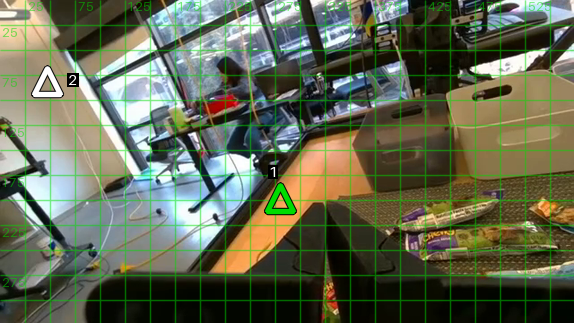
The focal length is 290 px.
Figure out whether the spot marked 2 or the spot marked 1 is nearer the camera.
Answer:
spot marked 1
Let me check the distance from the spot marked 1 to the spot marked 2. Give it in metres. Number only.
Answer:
4.61
